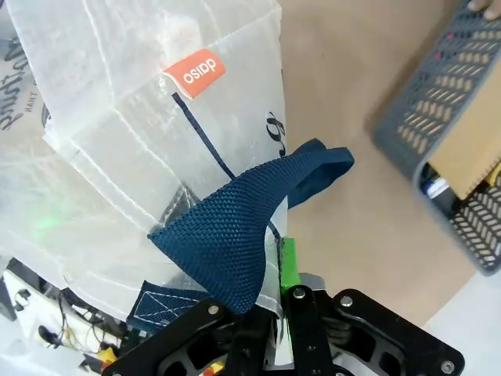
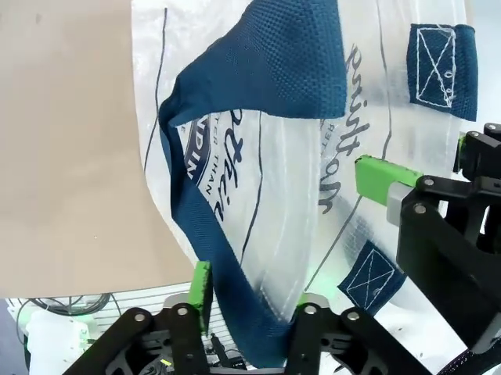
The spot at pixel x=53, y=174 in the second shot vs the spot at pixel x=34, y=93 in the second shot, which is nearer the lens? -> the spot at pixel x=34, y=93 in the second shot
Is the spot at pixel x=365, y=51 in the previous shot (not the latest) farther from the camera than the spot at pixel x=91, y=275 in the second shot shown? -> no
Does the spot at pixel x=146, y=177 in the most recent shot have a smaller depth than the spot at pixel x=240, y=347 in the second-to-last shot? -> no
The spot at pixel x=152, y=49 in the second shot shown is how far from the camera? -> approx. 11 inches
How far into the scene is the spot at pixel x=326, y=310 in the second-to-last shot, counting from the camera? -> approx. 4 inches
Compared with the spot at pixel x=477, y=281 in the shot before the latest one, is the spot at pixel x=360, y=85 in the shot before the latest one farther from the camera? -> no
